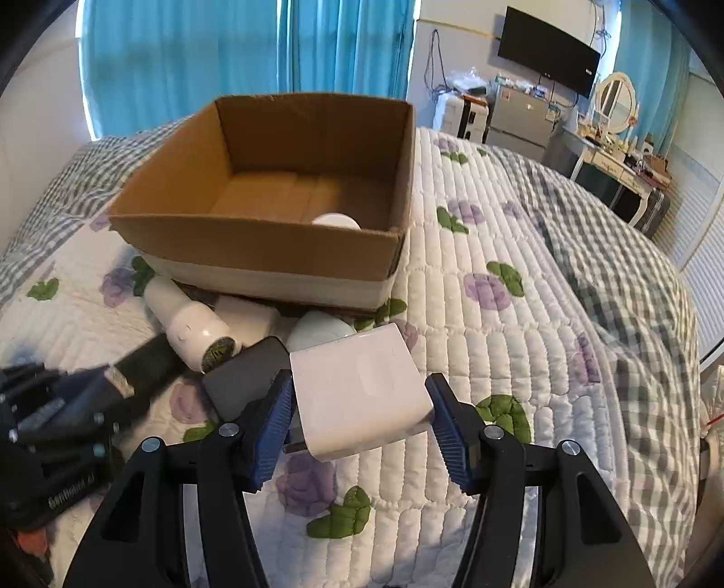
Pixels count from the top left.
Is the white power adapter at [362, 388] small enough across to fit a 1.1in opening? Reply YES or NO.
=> NO.
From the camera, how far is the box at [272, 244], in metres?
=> 0.149m.
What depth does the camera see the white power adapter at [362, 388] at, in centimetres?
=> 10.3cm.
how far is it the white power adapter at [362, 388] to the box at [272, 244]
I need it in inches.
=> 3.7in.
